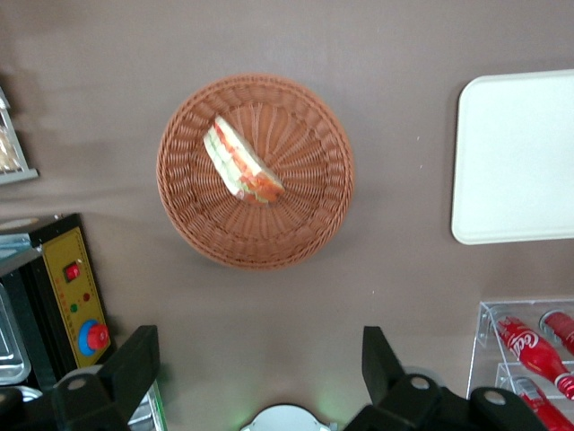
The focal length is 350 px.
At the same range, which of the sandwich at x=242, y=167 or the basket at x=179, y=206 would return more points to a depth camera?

the basket

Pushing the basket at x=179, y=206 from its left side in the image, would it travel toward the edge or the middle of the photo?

the middle

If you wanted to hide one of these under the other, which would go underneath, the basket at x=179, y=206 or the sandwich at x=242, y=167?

the sandwich

